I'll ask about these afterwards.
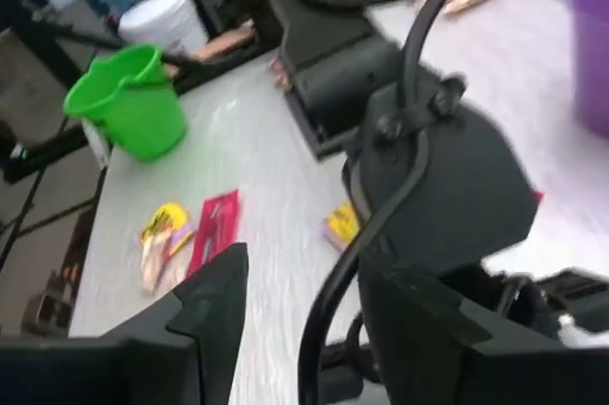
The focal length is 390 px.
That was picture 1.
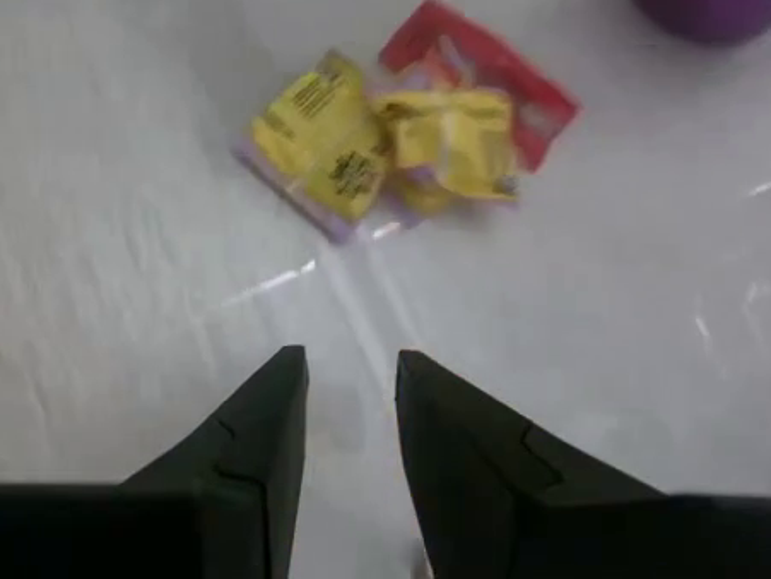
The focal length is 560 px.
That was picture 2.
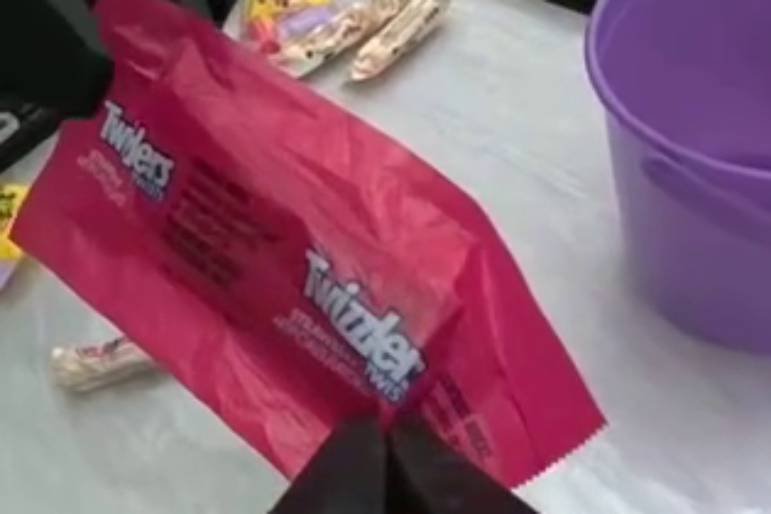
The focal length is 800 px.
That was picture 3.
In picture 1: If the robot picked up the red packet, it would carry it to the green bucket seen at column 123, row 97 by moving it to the left in the frame.
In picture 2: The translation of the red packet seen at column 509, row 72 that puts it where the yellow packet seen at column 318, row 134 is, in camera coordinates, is 0.109 m left, 0.042 m down and 0.024 m back.
